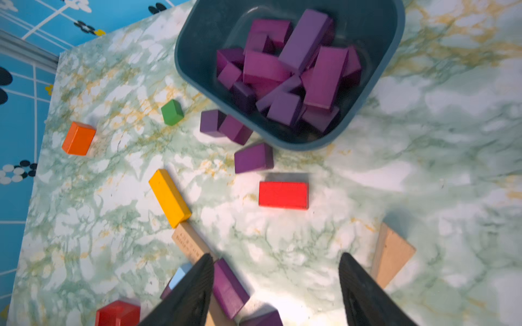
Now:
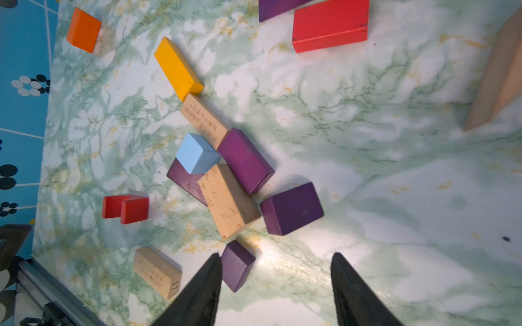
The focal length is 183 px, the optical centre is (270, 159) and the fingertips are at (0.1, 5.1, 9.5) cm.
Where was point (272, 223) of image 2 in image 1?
out of view
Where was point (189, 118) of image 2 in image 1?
[180, 245]
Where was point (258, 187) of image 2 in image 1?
[237, 314]
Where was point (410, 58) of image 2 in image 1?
[335, 228]
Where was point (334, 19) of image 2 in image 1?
[286, 196]
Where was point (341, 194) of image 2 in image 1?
[298, 323]
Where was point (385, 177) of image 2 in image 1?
[326, 312]
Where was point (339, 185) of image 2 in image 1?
[296, 315]
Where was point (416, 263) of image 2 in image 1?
out of view
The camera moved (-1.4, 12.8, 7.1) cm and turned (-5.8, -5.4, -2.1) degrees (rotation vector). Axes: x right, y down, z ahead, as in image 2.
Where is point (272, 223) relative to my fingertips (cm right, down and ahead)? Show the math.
Same point in image 1: out of view, so can't triangulate
Depth ≈ 15.4 cm
Right of the camera ≈ 0.1 cm
Down from the camera ≈ 5.0 cm
From the fingertips = (right, down, depth) - fingertips = (0.1, 5.0, 15.4) - (0.1, 5.1, 9.5) = (0.0, -0.1, 5.9) cm
Is that point where the fingertips would close? no
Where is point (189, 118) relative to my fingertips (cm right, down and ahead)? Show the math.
Same point in image 1: (180, 245)
Lens distortion: small, but non-square pixels can throw off triangulation
Depth ≈ 21.0 cm
Right of the camera ≈ -9.4 cm
Down from the camera ≈ -4.4 cm
From the fingertips = (right, down, depth) - fingertips = (-9.4, -4.4, 21.0) - (0.1, 5.1, 9.5) = (-9.5, -9.5, 11.5) cm
Is that point where the fingertips would close? no
